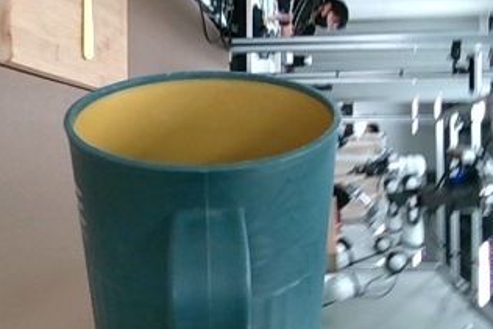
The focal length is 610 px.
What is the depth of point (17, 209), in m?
0.610
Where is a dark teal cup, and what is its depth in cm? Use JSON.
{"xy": [203, 170], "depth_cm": 14.0}
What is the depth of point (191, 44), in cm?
132.8
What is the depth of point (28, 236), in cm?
63.5
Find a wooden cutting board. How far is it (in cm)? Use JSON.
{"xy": [39, 14], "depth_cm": 62.6}
